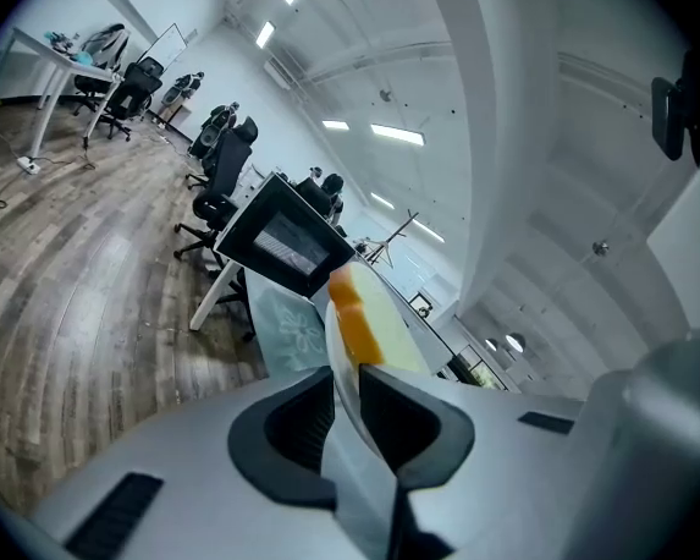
Is there a plate in view? Answer: Yes
Quick one: the spot at [391, 132] or the spot at [232, 234], which is farther out from the camera? Answer: The spot at [391, 132]
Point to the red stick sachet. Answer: Not visible
